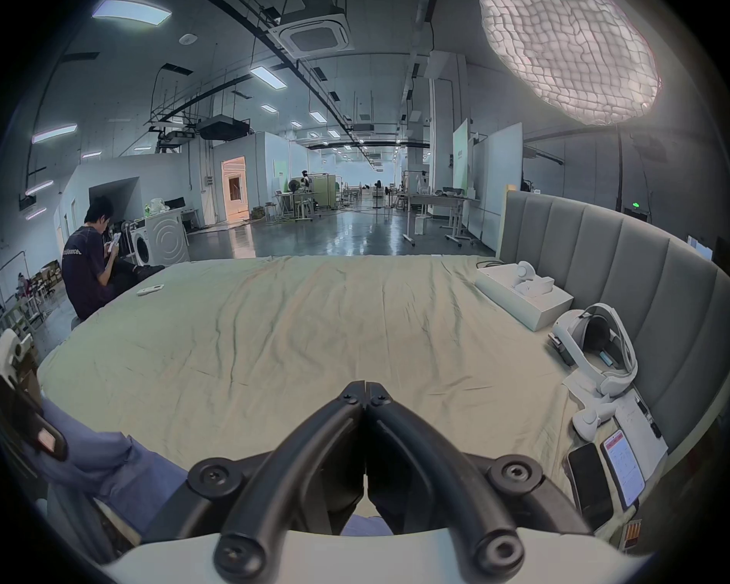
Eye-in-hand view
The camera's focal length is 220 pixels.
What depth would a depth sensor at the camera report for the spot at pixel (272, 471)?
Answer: 0.04 m
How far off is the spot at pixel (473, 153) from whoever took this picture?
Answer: 3.23 m
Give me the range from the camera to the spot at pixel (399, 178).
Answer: 6.42 m
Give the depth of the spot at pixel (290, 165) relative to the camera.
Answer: 6.37 m
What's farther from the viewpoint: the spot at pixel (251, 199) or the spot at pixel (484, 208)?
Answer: the spot at pixel (251, 199)
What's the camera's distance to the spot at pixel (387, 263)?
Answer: 0.91 m
